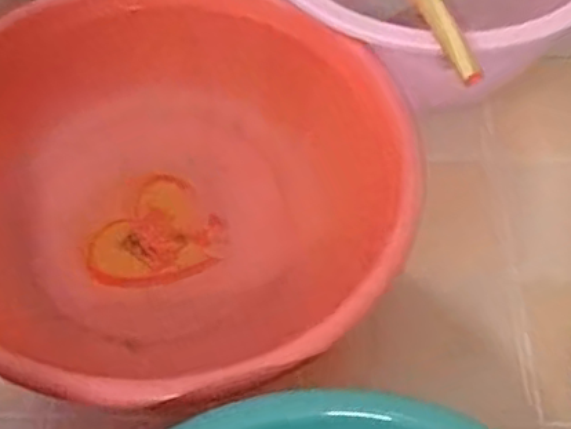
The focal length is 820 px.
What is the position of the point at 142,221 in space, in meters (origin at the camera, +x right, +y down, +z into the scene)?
(-0.137, 0.007, 0.781)

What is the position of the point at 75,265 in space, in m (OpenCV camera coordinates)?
(-0.197, 0.047, 0.753)

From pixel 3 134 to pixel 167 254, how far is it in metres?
0.20

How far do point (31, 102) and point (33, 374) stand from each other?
12.49 inches

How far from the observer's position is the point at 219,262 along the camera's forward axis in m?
0.76

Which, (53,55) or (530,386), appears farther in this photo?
(53,55)

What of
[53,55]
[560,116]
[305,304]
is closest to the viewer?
[305,304]

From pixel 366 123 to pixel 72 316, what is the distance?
33.3 centimetres

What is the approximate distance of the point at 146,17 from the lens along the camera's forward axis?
836 millimetres

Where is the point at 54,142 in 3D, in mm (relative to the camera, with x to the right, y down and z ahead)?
(-227, -70, 798)

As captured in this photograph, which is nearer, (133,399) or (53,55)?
(133,399)

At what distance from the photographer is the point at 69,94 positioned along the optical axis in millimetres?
817

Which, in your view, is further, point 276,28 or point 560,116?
point 560,116

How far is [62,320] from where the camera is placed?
2.406 feet

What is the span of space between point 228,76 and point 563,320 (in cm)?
42.2

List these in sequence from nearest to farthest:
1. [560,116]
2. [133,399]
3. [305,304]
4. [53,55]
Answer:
[133,399] → [305,304] → [53,55] → [560,116]

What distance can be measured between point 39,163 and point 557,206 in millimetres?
528

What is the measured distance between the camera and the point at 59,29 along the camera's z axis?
814mm

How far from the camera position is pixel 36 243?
752mm

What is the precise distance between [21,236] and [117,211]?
0.311 feet

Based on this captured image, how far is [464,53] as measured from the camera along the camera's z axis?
724 mm

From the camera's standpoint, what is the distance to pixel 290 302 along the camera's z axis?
2.414 ft

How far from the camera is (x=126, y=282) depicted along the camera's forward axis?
2.471 feet
